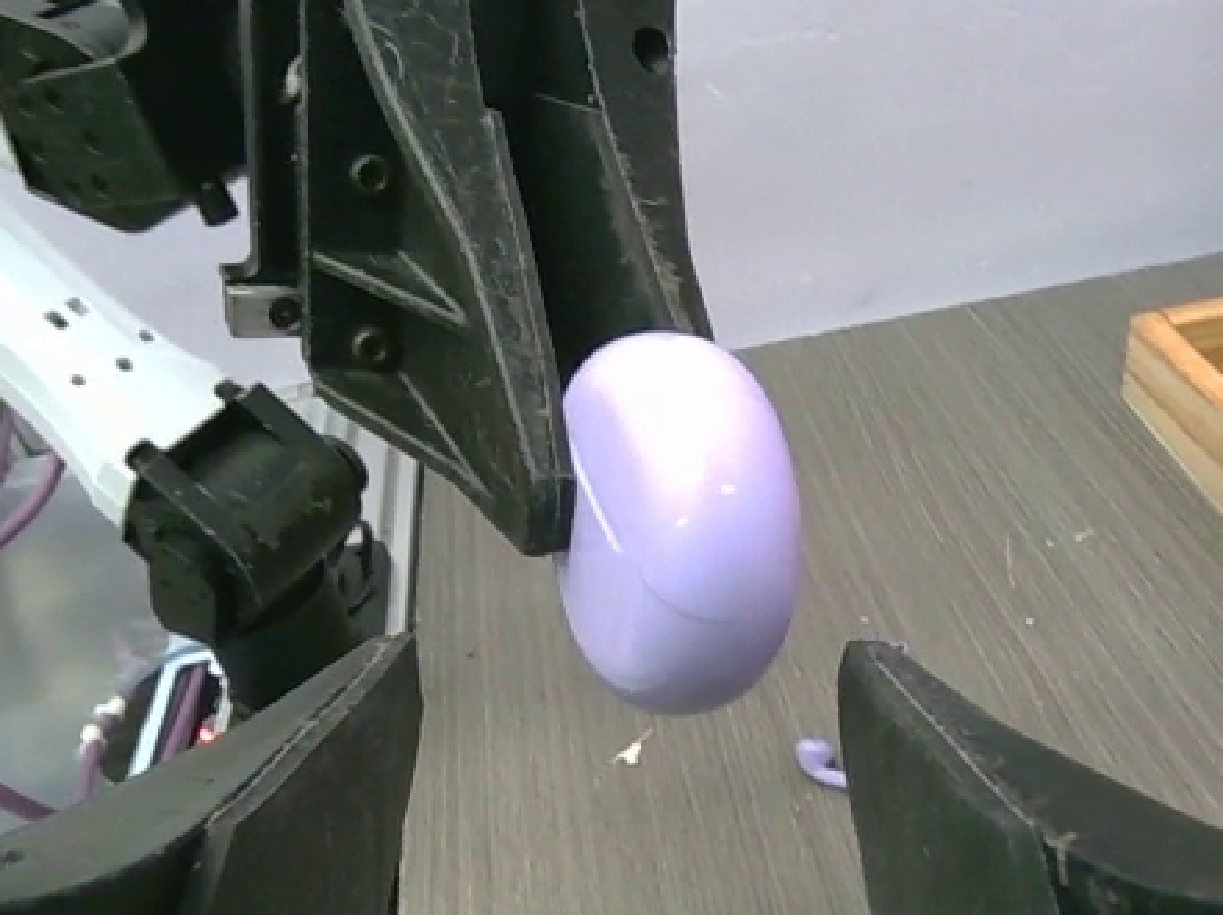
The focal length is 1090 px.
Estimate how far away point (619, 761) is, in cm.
46.4
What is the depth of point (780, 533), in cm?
12.4
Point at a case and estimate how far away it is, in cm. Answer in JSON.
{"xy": [680, 519], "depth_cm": 12.3}
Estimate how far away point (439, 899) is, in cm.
42.5
